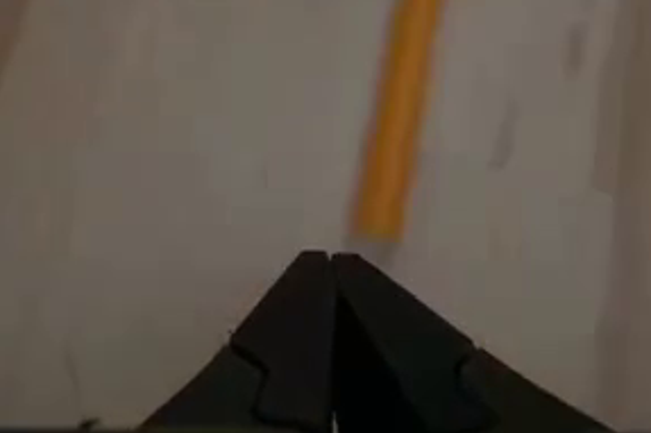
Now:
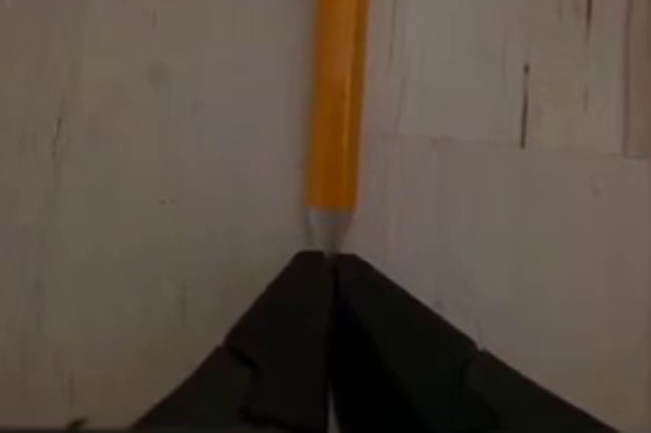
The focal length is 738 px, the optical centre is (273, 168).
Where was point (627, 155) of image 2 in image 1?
[593, 184]
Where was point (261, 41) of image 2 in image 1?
[291, 50]
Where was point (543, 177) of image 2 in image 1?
[517, 193]
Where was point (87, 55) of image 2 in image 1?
[146, 43]
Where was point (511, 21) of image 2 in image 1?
[505, 59]
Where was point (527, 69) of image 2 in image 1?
[514, 100]
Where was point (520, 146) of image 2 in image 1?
[500, 164]
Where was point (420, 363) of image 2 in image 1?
on the gripper
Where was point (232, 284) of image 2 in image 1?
[238, 245]
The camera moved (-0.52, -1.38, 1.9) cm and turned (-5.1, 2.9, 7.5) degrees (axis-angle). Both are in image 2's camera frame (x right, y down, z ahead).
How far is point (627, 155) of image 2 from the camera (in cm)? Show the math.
Same point in image 1: (593, 184)
Lens distortion: small
Corrected for the turn = (593, 184) rotated by (5.1, -2.9, -7.5) degrees = (546, 80)
Disparity in x = 546 - 627 = -81 px
Pixels from centre = 546 - 273 = 273 px
Depth = (focal length × move right - pixels from centre × move ahead) / disparity = (738 × (-0.52) - 273 × 1.9) / (-81) = (-383.76 - 518.7) / (-81) = -902.46 / (-81) = 11.1 cm
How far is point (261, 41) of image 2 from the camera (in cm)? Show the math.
Same point in image 1: (291, 50)
Lens distortion: small
Corrected for the turn = (291, 50) rotated by (5.1, -2.9, -7.5) degrees = (233, -17)
Disparity in y = -17 - 41 = -58 px
Pixels from centre = -17 - 168 = -185 px
Depth = (focal length × move down - pixels from centre × move ahead) / disparity = (738 × (-1.38) - (-185) × 1.9) / (-58) = (-1018.44 - (-351.5)) / (-58) = -666.94 / (-58) = 11.5 cm
